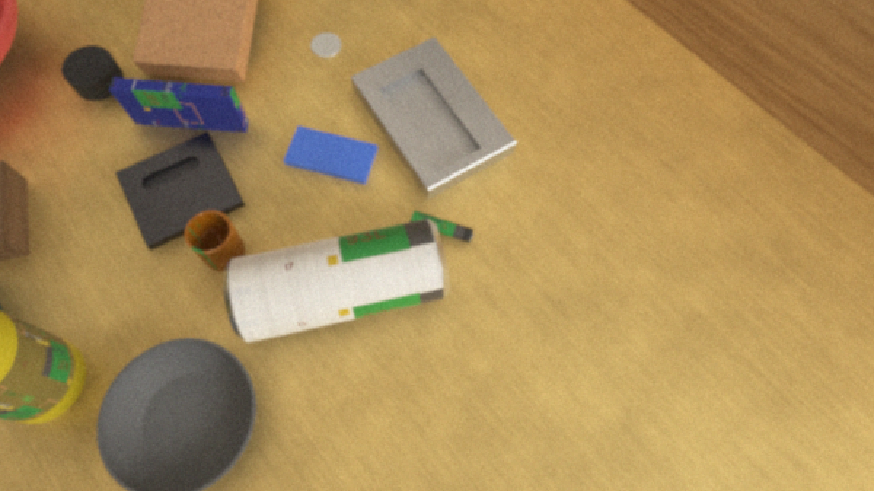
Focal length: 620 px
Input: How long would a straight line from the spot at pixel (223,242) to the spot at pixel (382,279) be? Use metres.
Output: approximately 0.13 m
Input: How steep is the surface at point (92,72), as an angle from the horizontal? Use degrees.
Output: approximately 0 degrees
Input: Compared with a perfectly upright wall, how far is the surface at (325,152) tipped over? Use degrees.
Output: approximately 90 degrees
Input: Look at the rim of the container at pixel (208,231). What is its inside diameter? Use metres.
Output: approximately 0.03 m
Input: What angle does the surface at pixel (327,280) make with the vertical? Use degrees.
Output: approximately 72 degrees
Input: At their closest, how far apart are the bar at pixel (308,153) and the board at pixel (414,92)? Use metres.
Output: approximately 0.01 m
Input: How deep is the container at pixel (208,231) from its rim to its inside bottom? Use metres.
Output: approximately 0.03 m
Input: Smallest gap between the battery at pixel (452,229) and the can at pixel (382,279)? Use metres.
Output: approximately 0.01 m
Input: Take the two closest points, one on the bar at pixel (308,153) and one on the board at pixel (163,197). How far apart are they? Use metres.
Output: approximately 0.04 m
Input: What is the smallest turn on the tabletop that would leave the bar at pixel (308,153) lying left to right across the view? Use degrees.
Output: approximately 15 degrees
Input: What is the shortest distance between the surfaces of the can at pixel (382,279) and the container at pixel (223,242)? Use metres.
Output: approximately 0.01 m
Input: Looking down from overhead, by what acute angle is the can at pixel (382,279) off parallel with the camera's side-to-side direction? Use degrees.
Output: approximately 13 degrees
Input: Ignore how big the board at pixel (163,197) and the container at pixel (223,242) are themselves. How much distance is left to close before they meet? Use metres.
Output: approximately 0.01 m
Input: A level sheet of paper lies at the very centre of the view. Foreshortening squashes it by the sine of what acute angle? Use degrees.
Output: approximately 68 degrees
